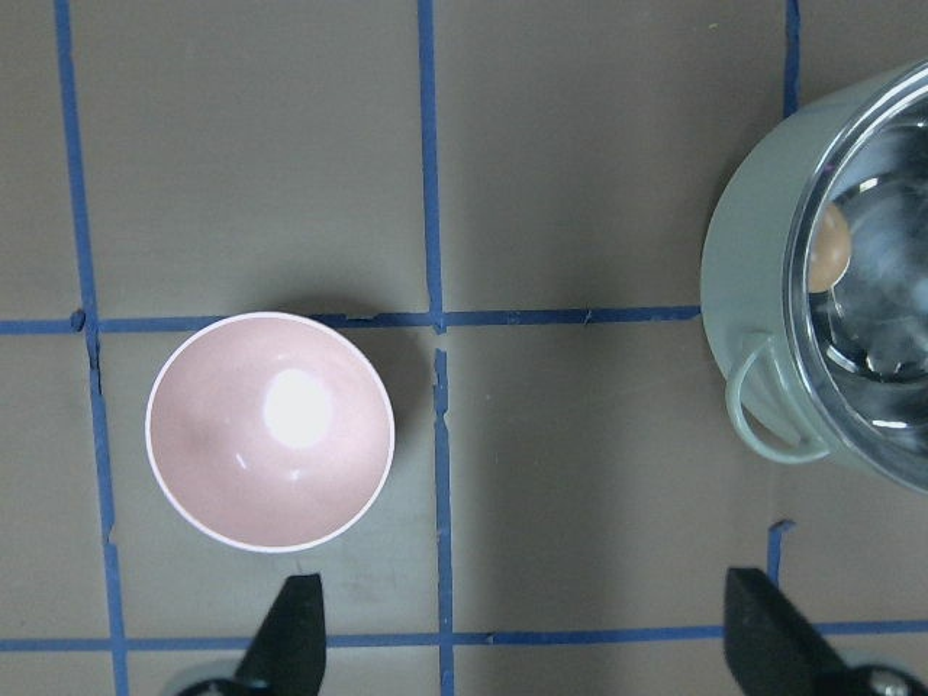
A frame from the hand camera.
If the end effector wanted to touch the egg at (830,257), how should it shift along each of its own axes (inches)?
Head 8.5 inches to the right, 3.5 inches up and 10.8 inches forward.
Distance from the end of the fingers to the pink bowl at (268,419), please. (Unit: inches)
Roughly 13.6 inches.
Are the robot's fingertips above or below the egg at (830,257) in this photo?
The robot's fingertips appear below the egg at (830,257) in the photo.
